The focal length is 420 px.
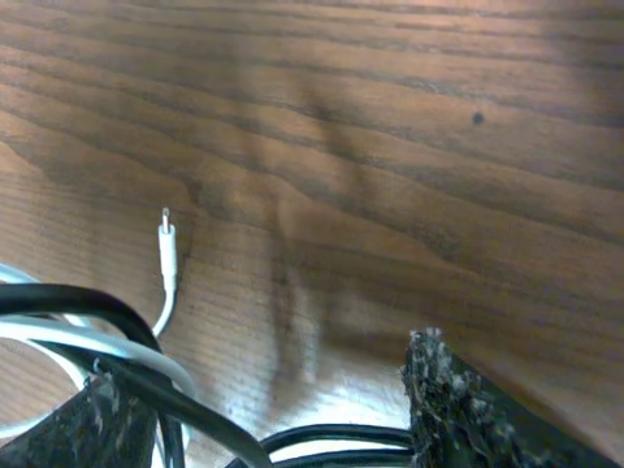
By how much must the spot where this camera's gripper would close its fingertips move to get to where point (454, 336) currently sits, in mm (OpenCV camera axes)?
(52, -3, 39)

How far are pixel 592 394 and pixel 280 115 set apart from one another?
5.16 inches

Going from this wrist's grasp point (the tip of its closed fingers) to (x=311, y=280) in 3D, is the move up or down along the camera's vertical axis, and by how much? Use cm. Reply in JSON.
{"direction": "up", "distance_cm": 1.8}

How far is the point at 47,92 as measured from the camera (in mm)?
193

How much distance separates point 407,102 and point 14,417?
21.0 centimetres

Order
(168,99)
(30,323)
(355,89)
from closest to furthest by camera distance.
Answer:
(30,323) → (355,89) → (168,99)

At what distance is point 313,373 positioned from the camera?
0.144m

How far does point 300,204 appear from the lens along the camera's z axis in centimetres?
15.2

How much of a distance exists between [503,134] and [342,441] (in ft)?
0.363

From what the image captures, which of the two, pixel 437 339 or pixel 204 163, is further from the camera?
pixel 204 163

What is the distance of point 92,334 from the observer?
3.13 inches

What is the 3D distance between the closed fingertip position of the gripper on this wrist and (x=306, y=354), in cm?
5.2

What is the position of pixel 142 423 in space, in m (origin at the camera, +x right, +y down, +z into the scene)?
(-0.038, 0.043, 0.092)

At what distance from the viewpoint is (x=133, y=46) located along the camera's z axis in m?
0.182

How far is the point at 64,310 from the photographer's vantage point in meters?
0.077

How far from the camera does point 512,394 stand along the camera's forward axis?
0.420 ft

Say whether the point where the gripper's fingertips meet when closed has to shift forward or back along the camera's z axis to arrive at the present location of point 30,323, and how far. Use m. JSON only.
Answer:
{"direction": "back", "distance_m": 0.021}

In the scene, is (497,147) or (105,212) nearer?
(497,147)

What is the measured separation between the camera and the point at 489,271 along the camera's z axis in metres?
0.134

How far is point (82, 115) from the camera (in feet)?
0.607

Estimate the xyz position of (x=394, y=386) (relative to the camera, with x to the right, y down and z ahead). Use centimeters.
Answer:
(2.6, 4.8, 13.7)

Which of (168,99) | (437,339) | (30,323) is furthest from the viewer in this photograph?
(168,99)

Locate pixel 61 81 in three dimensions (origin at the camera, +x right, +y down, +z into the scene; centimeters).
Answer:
(-12.0, -7.4, 19.1)

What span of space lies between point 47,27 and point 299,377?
20.6cm

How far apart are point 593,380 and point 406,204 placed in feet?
0.233

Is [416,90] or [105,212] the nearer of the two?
[416,90]

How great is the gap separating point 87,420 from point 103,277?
0.372 feet
